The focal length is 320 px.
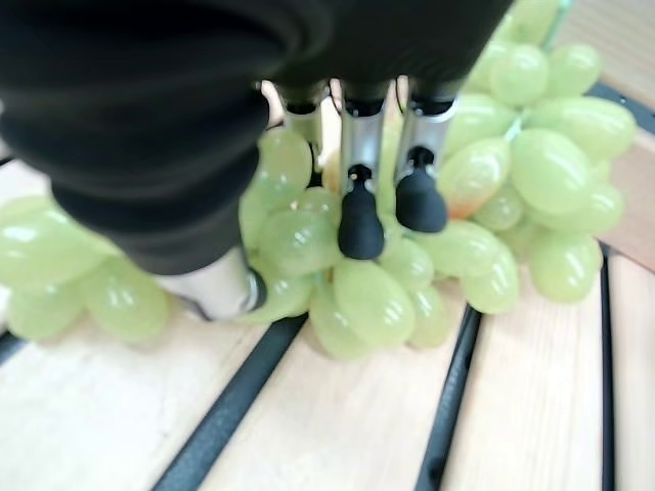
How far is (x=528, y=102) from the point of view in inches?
5.74

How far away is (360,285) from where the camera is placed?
11.3 cm

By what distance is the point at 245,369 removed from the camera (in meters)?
0.125

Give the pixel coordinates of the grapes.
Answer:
[370, 297]

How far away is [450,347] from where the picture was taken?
15.3 cm

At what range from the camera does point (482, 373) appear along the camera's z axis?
146 millimetres

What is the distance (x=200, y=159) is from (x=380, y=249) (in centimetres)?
6.8

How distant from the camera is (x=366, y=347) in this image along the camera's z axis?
0.131 metres

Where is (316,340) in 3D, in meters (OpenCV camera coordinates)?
(0.001, 0.034, 0.137)

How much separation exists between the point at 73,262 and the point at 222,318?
0.188 ft

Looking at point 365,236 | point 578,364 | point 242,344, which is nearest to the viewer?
point 365,236

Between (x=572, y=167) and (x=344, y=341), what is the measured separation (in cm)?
11.0

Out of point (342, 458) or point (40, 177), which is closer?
point (342, 458)

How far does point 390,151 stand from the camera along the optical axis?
13.9 centimetres

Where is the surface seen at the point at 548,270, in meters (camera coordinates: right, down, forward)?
(0.109, 0.005, 0.150)

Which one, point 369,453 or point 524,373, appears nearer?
point 369,453

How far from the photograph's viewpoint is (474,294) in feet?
0.482

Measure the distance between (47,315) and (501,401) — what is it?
0.605ft
